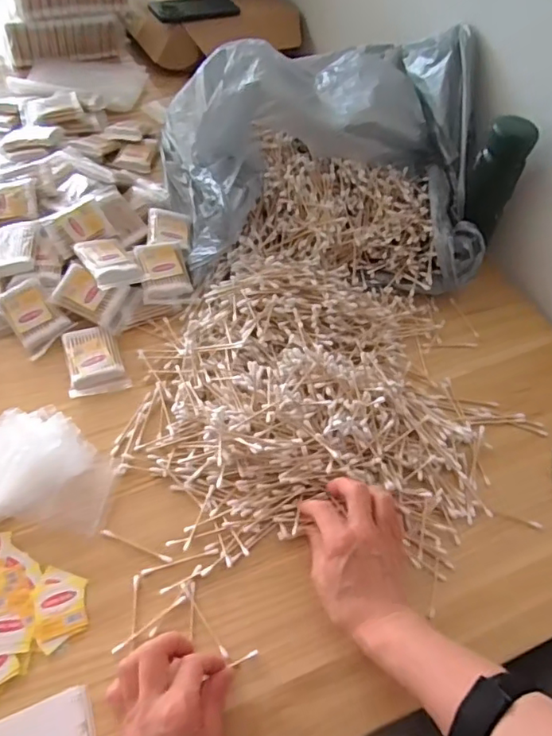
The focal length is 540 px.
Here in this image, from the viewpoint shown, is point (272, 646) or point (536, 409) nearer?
point (272, 646)

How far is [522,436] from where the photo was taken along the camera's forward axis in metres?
0.576

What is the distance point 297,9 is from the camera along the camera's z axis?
0.997 m

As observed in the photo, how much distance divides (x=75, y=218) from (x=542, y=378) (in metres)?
0.570

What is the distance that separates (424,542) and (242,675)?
19.5cm

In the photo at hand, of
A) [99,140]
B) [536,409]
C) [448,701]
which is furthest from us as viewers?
[99,140]

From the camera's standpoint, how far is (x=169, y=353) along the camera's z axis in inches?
23.36

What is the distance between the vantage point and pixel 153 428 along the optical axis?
21.84 inches

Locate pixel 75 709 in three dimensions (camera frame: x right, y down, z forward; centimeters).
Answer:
(-15.1, 25.9, 41.3)

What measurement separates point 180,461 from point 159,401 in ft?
0.242

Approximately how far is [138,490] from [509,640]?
35.3cm

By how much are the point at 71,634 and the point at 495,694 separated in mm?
320

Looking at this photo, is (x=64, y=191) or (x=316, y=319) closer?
(x=316, y=319)

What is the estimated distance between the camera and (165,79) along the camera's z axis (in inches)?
37.88

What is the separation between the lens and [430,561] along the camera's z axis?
49.3 cm

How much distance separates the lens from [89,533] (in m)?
0.489

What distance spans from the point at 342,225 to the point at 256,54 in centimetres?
21.6

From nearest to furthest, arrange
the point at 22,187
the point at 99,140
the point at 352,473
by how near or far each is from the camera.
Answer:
the point at 352,473 < the point at 22,187 < the point at 99,140

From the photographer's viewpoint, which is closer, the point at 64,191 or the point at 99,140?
the point at 64,191

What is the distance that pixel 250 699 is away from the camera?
0.433 meters

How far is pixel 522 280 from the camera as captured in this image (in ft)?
2.253

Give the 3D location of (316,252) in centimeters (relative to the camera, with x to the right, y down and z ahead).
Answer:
(4.9, -13.9, 65.6)

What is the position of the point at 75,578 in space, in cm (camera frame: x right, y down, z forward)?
(-17.2, 18.1, 46.8)
